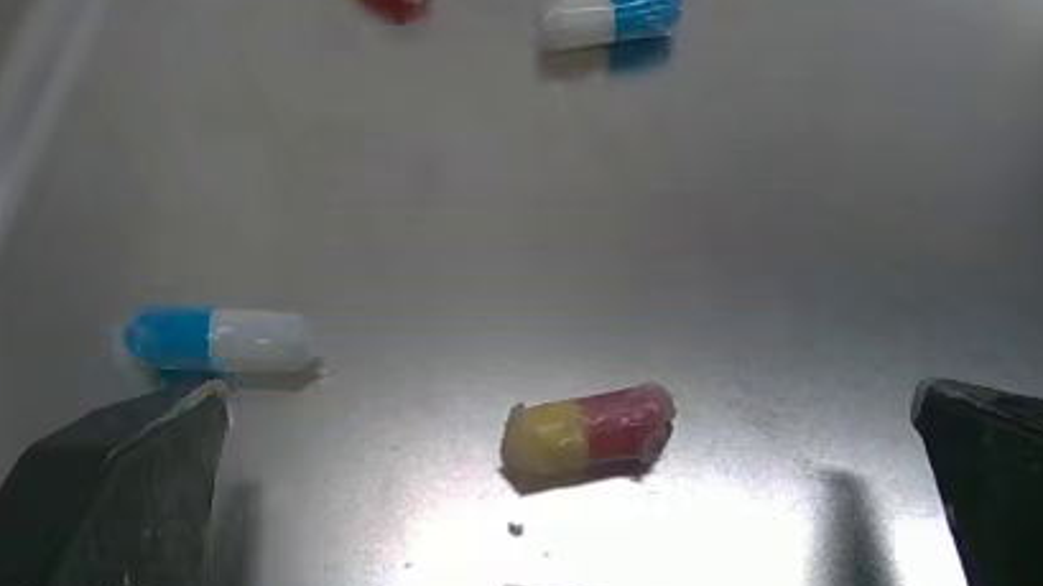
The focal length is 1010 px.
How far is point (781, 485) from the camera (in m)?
0.118
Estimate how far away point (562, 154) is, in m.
0.143
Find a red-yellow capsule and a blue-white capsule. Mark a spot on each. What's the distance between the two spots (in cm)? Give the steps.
Red-yellow capsule: pixel (585, 434), depth ≈ 11.5 cm
Blue-white capsule: pixel (220, 340), depth ≈ 12.0 cm
Offset in the image plane ≈ 4.4 cm
Depth offset = 12.0 - 11.5 = 0.5 cm
Straight-line distance = √(offset in the image plane² + depth offset²) = √(4.4² + 0.5²) = 4.4 cm
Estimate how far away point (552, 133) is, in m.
0.145
